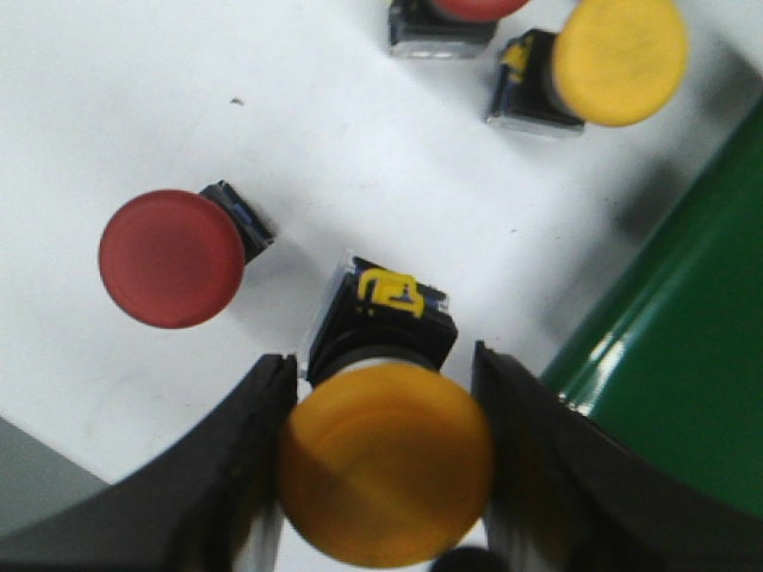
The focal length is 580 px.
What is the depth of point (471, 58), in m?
0.235
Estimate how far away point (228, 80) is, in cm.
22.6
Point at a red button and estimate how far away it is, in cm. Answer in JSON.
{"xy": [171, 256], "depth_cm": 15.9}
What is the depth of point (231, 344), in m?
0.240
